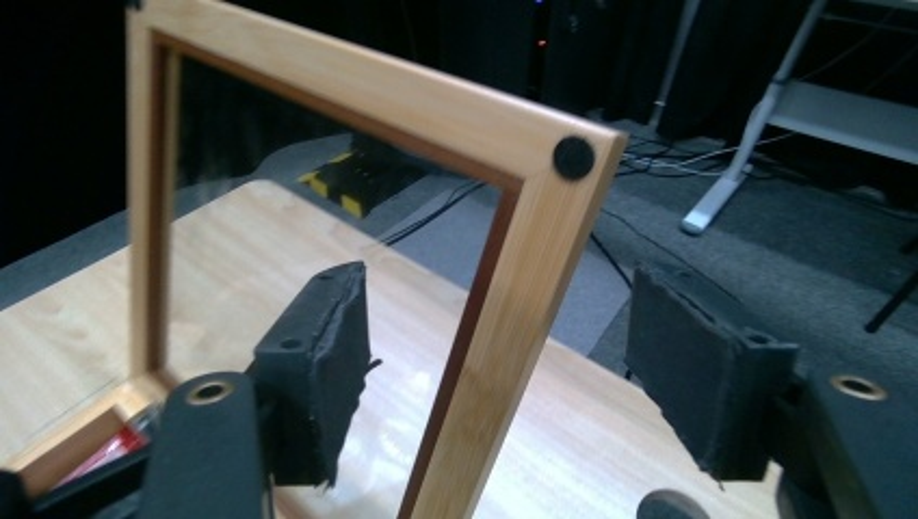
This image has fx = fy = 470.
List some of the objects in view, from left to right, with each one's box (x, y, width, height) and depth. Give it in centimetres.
red packet: [58, 424, 89, 60], 28.3 cm
black cable: [626, 141, 71, 19], 181.9 cm
black cable: [626, 147, 75, 13], 182.1 cm
grey metal desk: [682, 0, 236, 234], 139.3 cm

